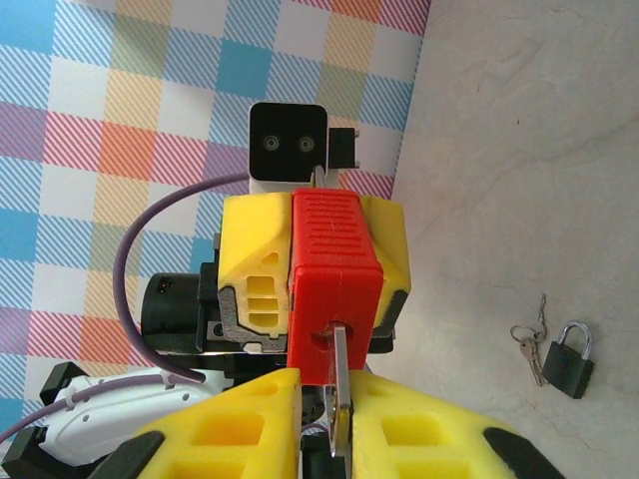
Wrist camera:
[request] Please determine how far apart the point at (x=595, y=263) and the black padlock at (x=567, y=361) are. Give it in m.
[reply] 0.073 m
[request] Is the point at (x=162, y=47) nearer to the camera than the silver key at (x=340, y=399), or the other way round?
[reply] the silver key at (x=340, y=399)
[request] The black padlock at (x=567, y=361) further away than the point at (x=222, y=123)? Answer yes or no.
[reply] no
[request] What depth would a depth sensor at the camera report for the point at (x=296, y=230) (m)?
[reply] 0.104 m
